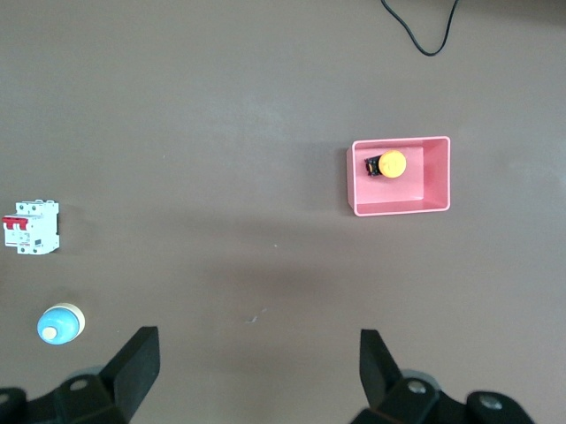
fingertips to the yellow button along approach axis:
32.9 centimetres
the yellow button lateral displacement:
right by 16.5 centimetres
